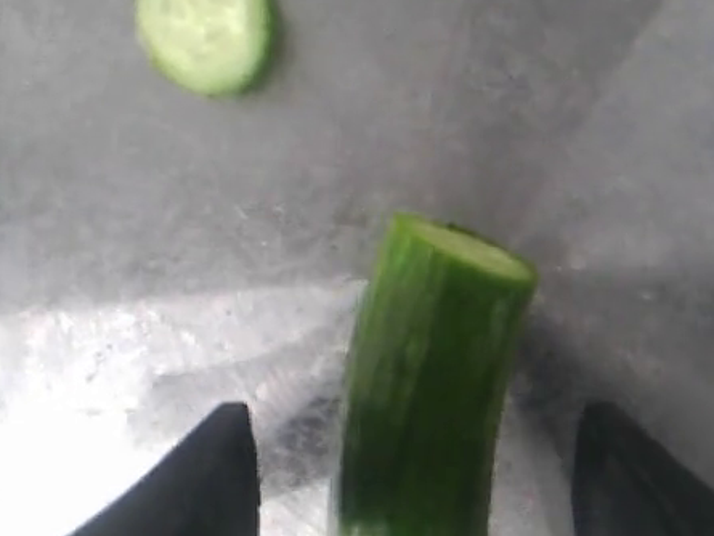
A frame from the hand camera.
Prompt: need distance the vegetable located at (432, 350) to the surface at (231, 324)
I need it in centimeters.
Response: It's about 4.0 centimeters.

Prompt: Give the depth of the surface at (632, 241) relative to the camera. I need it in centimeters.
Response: Around 13.2 centimeters.

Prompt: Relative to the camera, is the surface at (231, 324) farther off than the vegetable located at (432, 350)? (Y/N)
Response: Y.

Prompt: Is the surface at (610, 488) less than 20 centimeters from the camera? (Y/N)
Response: Y.

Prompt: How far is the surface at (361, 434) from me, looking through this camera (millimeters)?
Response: The surface at (361, 434) sits about 116 millimeters away.

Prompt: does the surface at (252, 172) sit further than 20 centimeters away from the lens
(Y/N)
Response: N.

